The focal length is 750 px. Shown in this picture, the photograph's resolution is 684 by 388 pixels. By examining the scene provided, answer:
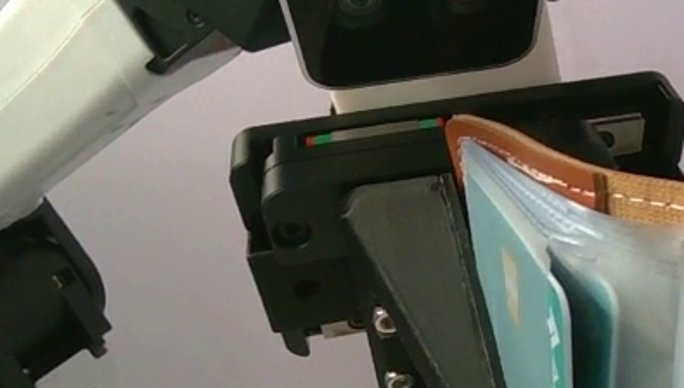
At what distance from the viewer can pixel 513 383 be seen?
0.116 meters

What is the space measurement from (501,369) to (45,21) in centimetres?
22.2

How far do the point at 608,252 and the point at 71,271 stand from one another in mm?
372

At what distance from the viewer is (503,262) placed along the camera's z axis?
0.375 ft

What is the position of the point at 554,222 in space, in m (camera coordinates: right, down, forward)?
(0.029, 0.004, 0.098)

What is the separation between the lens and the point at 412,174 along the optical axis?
148 mm

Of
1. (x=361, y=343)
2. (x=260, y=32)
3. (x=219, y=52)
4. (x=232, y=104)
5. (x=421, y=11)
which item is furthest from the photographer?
(x=361, y=343)

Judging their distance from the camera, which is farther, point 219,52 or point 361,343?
point 361,343

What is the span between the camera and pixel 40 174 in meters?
0.329

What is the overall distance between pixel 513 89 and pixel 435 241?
0.046 metres

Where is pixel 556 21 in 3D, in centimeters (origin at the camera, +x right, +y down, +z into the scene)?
(17.9, -14.3, 60.8)

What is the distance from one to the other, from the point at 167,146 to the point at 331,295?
0.533 metres

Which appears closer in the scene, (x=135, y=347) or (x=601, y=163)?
(x=601, y=163)

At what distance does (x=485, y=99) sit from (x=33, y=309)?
0.989 ft

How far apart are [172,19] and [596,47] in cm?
45.0

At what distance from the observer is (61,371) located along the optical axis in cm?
39.1

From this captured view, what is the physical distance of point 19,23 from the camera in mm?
290

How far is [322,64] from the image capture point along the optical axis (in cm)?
13.6

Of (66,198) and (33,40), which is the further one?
(66,198)

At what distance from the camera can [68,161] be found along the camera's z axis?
0.329 meters

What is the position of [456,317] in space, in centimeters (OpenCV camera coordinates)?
(2.0, 2.2, 12.8)

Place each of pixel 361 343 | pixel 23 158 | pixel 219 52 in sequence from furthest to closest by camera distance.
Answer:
pixel 361 343 > pixel 23 158 > pixel 219 52

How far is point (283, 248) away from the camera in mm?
158
